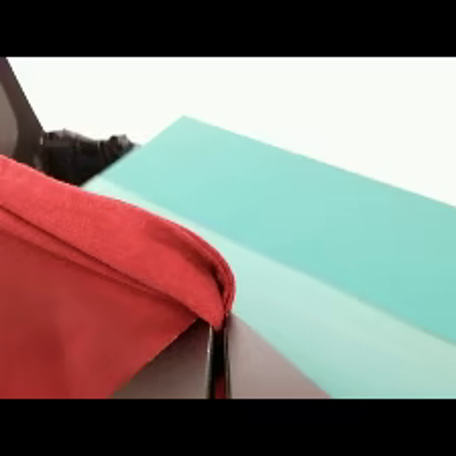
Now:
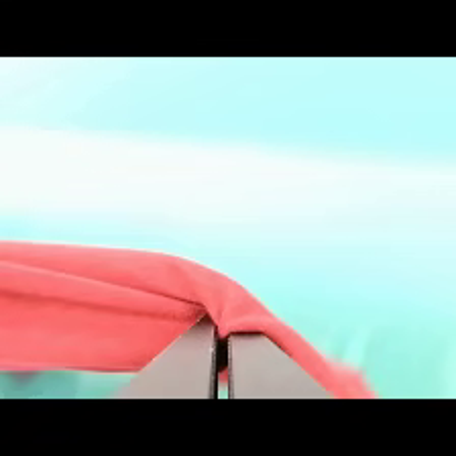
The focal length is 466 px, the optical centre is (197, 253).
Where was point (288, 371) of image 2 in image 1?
on the gripper
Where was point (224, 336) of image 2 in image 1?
on the gripper
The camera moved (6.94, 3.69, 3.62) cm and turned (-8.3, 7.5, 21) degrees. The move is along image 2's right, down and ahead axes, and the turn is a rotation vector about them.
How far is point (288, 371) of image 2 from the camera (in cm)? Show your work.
Match in image 1: it moves with the camera, so can't triangulate
Depth: about 11.9 cm
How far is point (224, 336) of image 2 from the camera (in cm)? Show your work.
Match in image 1: it moves with the camera, so can't triangulate
Depth: about 14.9 cm
